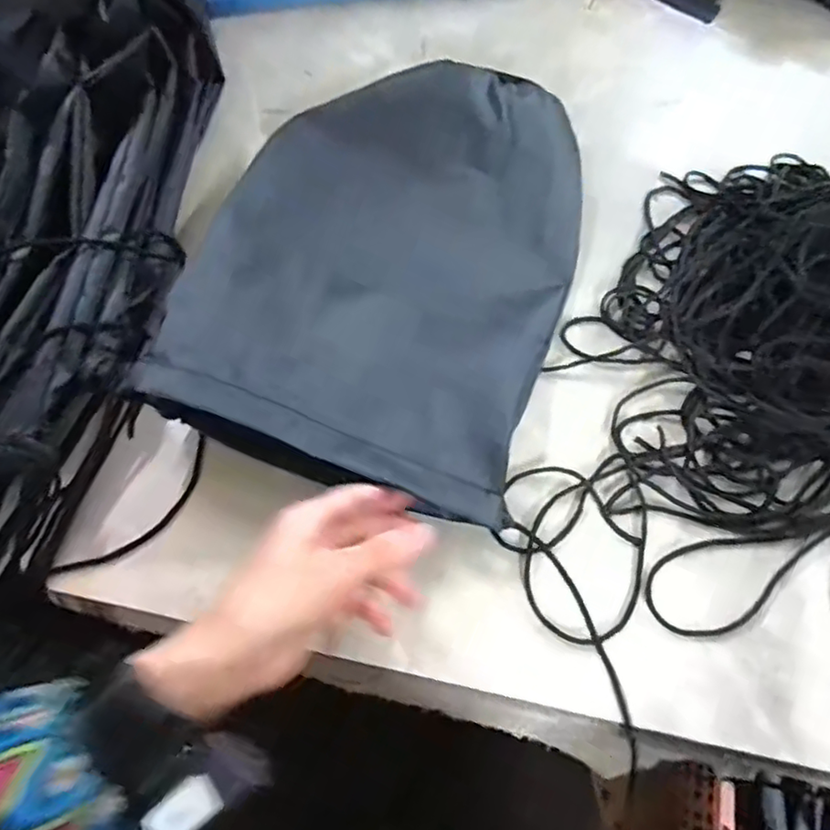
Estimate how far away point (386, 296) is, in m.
0.446
